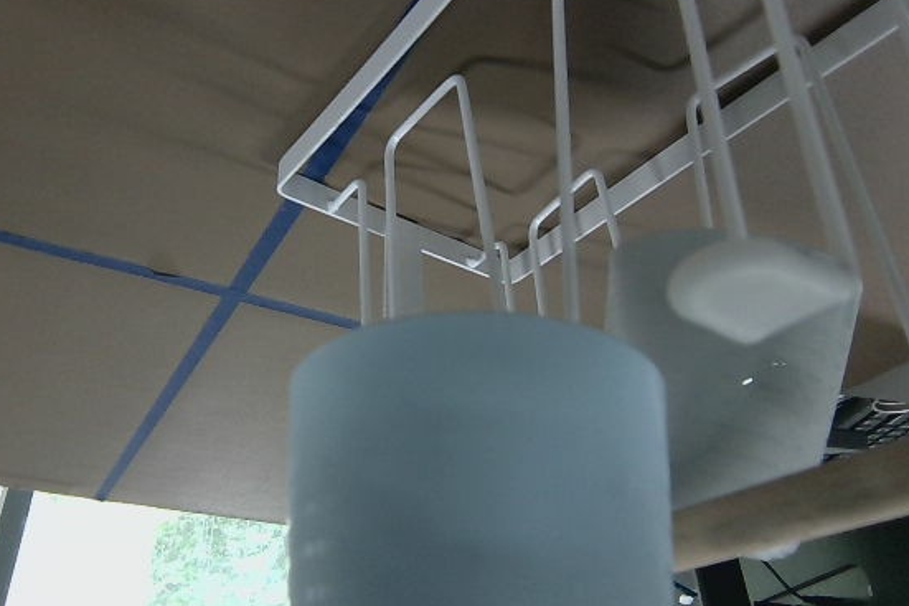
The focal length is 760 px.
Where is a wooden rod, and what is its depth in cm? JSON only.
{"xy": [883, 484], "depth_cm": 14.1}
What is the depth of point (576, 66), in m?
0.28
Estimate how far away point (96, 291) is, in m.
0.40
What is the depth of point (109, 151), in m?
0.31
